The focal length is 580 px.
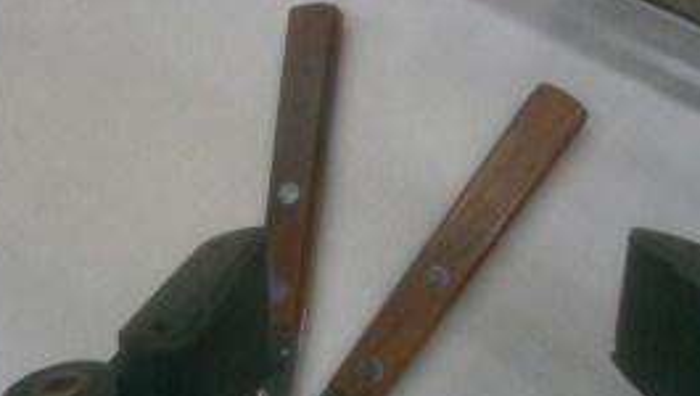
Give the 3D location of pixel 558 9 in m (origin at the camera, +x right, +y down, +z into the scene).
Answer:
(0.063, -0.057, 0.170)

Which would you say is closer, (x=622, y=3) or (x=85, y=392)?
(x=85, y=392)

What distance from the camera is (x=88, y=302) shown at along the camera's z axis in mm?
172

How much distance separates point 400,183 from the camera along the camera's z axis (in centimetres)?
16.3

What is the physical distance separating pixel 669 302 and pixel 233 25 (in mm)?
158

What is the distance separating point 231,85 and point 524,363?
12.1cm

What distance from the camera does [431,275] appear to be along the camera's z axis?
0.14 metres

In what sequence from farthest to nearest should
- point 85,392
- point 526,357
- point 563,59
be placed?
1. point 563,59
2. point 526,357
3. point 85,392

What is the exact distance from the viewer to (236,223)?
17.0cm

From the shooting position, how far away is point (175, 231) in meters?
0.17

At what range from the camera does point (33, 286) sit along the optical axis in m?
0.18

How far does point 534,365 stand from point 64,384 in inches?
4.28

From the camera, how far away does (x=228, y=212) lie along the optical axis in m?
0.17

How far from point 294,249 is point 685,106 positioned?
0.11m

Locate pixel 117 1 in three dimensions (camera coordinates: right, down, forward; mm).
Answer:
(-80, -68, 207)

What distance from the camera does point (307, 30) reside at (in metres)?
0.17

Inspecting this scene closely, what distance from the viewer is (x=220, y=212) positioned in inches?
6.77

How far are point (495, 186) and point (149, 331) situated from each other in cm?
10.0

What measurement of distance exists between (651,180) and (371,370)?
3.50 inches

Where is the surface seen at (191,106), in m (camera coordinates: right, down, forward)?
(-0.049, -0.029, 0.186)

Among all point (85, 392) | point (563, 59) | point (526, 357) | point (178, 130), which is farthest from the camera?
point (178, 130)

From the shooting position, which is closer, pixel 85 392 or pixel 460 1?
pixel 85 392
